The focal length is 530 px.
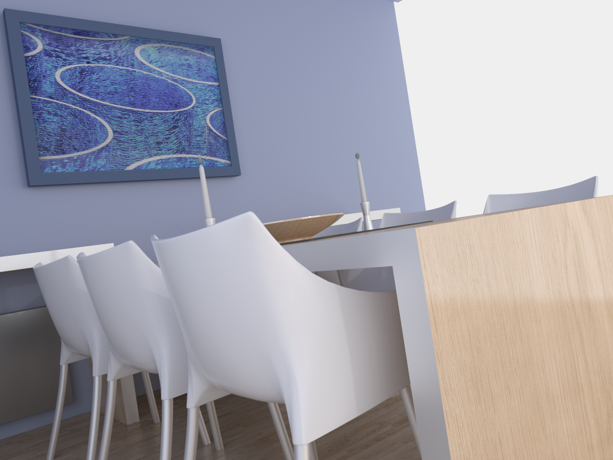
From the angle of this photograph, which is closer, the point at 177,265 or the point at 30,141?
the point at 177,265

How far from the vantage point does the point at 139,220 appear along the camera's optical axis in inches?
121

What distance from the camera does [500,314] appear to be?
111 cm

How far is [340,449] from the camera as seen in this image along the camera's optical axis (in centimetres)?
181

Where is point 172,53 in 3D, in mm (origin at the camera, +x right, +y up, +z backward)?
(-818, 1073, -3230)

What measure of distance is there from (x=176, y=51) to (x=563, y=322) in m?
2.76

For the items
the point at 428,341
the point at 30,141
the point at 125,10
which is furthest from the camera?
the point at 125,10

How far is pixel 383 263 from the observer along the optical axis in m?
1.04

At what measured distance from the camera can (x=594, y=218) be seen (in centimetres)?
145

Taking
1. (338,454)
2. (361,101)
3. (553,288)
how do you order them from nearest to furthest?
(553,288)
(338,454)
(361,101)

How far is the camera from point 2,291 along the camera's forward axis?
2.59 m

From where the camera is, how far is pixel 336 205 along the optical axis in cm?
405

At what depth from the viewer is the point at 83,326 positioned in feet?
6.14

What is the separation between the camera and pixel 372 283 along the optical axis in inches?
101

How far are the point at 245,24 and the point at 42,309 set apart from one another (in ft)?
7.50

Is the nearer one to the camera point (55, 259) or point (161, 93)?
point (55, 259)

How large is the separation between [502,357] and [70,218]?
2418 millimetres

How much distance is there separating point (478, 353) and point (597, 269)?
0.60m

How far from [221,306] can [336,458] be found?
3.20 ft

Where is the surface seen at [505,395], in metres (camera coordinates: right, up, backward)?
(0.41, -0.34, -1.09)

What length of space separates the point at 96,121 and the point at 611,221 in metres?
2.51

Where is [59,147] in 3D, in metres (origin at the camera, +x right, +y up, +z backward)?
(-1.28, 0.43, -2.76)

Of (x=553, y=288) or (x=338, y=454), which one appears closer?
(x=553, y=288)
